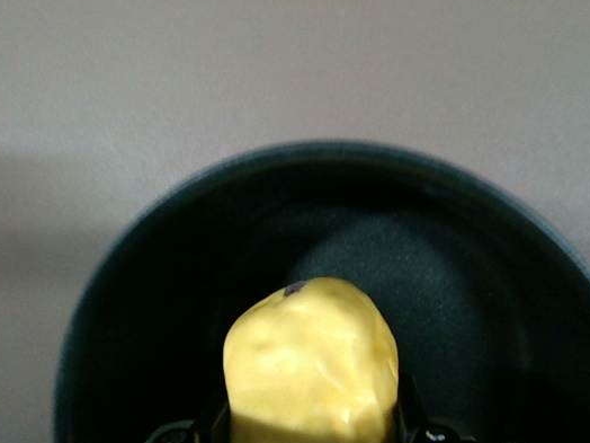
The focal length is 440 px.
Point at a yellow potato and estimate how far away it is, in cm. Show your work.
Position in the image: (311, 380)
Opposite edges: (226, 391), (398, 391)
Size in pixels = 398 − 226 = 172 px
True size ≈ 5.2 cm
Depth = focal length × true size ÷ size in pixels = 440 × 5.2 ÷ 172 = 13.3 cm
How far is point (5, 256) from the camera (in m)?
0.236
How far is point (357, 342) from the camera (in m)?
0.128
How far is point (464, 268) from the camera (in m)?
0.186
